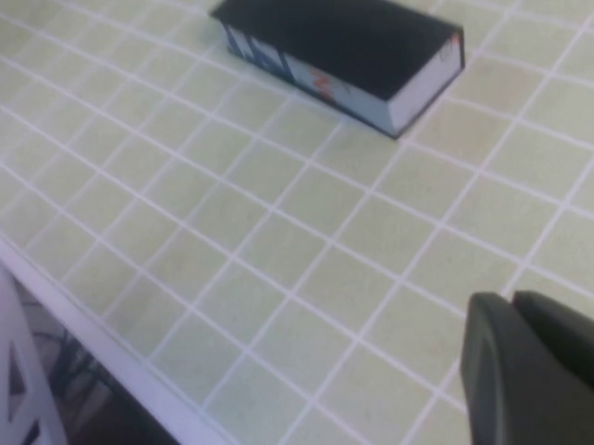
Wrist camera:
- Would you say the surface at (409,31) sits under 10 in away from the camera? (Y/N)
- N.
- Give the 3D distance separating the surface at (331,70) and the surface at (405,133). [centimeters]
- Somewhere around 6.0 cm.
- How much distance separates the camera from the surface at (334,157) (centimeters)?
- About 36.2 cm.
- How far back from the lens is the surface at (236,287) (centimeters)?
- 34.3 cm from the camera.
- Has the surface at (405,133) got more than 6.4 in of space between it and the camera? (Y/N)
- Y.
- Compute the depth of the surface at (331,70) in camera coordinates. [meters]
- Roughly 0.349 m from the viewpoint.
